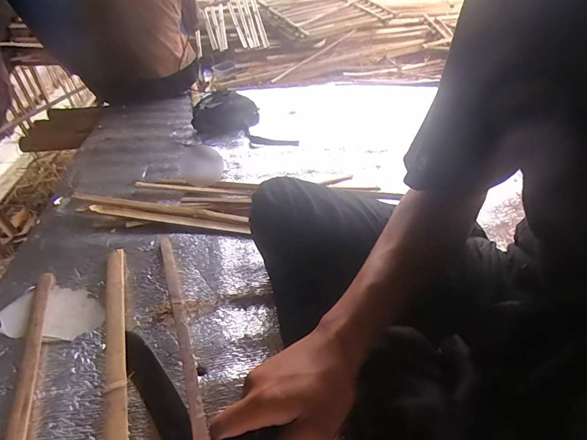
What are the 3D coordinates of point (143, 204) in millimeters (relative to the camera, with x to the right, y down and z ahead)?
(-325, -34, 770)

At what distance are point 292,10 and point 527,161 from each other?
6.341ft

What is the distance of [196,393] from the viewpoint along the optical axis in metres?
0.419

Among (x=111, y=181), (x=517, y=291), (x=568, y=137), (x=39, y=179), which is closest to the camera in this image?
(x=568, y=137)

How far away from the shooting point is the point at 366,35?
1.780 metres

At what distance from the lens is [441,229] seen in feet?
1.225

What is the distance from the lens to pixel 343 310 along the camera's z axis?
0.343m

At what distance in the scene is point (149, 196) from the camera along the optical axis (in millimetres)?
805

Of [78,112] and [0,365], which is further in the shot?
[78,112]

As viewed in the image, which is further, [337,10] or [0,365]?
[337,10]

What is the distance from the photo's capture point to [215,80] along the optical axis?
1494 mm

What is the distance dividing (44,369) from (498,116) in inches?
24.76

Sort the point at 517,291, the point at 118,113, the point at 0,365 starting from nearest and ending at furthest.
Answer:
the point at 517,291, the point at 0,365, the point at 118,113

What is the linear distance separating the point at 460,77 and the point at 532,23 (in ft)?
0.222

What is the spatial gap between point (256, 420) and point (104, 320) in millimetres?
385

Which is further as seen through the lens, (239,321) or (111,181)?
(111,181)

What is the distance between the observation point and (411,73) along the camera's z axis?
1.563 m

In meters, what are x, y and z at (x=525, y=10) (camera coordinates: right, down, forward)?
(0.199, -0.180, 0.303)

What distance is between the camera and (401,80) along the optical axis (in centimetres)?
151.0

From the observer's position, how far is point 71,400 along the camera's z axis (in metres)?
0.446

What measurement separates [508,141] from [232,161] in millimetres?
721

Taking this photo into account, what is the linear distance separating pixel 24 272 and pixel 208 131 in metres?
0.604

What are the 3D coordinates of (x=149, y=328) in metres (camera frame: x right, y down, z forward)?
(-0.223, 0.167, 0.545)
